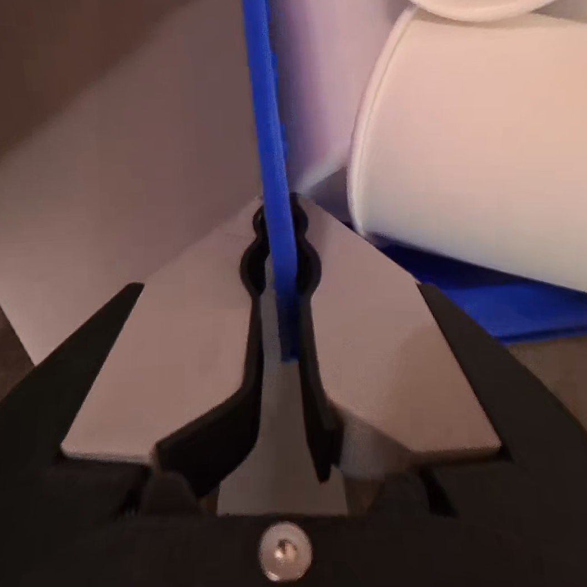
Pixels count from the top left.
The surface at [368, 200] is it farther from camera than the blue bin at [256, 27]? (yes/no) Yes
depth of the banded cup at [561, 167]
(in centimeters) 10.4 cm
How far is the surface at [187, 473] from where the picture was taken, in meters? 0.071 m
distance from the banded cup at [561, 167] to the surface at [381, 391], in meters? 0.072 m
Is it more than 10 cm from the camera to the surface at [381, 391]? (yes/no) No
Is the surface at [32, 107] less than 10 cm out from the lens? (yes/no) No
